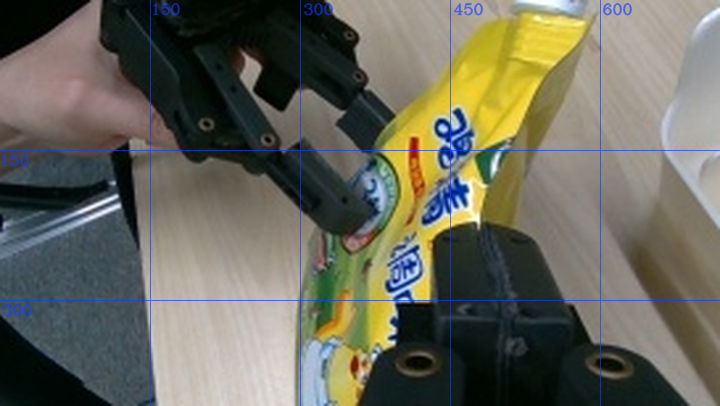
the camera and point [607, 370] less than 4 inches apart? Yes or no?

Yes.

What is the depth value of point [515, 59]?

Approximately 5.3 inches.

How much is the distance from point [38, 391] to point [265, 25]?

Approximately 16.7 inches.

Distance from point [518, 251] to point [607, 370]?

Approximately 1.3 inches.

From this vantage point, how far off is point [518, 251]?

Approximately 4.0 inches.

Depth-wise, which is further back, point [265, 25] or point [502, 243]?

Point [265, 25].

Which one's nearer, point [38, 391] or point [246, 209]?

Point [246, 209].

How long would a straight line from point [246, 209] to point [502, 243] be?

Approximately 9.9 inches.

